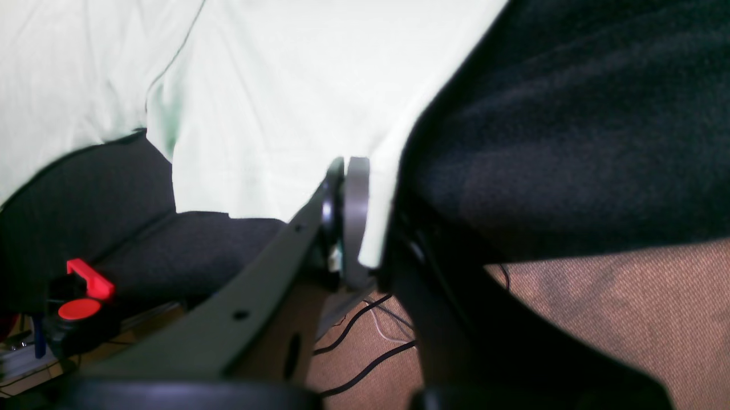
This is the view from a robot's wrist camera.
Would you say pixel (x=29, y=179) sits under 20 inches away from the camera?
=> yes
what depth is pixel (x=495, y=176) at
Roughly is fine.
=> 4 inches
Am I right that pixel (x=284, y=296) is closer to the camera than pixel (x=535, y=226), or not?
=> yes
